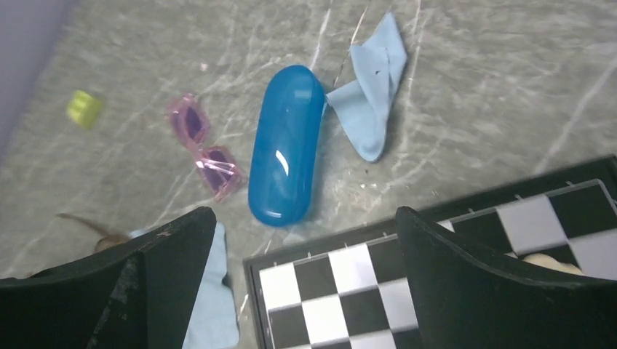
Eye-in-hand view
Is the distance from the camera to the point at (x=207, y=104) greater than the distance to the point at (x=416, y=145)? Reply YES or NO.
=> YES
Estimate the distance between the camera and the point at (x=169, y=233). I need it in inches.
=> 4.2 in
Which one is closer up, the point at (x=267, y=35) or the point at (x=420, y=134)?
=> The point at (x=420, y=134)
How far would I have to move to get from the point at (x=267, y=35) to the point at (x=280, y=90) in a straight line, in inches?
=> 4.4 in
How far into the scene is the point at (x=280, y=90), counting from the camera, in inches?
=> 12.2 in
Give the depth of the point at (x=289, y=222) relative to the camera. I need it in inches.
=> 11.7 in
